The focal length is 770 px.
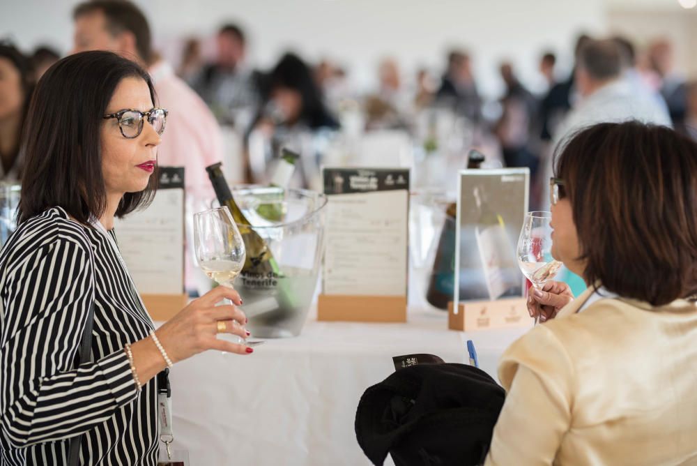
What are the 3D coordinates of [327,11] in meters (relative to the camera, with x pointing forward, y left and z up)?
(10.57, 0.28, 3.02)

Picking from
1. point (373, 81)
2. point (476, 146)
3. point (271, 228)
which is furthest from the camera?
point (373, 81)

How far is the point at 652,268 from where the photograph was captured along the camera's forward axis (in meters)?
1.01

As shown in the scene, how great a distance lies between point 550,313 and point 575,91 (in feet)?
19.0

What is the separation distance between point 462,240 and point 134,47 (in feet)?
5.90

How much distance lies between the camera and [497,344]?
5.34 ft

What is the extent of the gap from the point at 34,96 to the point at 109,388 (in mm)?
503

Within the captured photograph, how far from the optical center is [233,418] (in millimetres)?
1594

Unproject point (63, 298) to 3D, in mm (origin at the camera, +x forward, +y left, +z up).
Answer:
(1107, 408, -93)

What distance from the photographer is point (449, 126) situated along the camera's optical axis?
15.1 feet

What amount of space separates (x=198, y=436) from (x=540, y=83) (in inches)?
395

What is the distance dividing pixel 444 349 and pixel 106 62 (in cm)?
86

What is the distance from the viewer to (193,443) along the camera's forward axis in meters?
1.59

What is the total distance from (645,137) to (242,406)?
3.16 feet

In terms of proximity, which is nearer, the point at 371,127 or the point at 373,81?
the point at 371,127

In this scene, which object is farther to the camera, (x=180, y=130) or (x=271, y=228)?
(x=180, y=130)

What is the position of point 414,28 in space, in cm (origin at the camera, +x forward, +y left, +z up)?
(1073, -91, 282)

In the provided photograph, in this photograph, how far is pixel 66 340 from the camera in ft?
3.60

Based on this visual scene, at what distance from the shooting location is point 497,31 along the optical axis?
1074 cm

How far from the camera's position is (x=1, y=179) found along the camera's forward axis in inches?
116

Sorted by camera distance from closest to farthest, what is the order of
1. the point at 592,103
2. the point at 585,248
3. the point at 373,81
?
1. the point at 585,248
2. the point at 592,103
3. the point at 373,81

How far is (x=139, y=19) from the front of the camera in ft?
9.79

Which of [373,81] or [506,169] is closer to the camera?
[506,169]
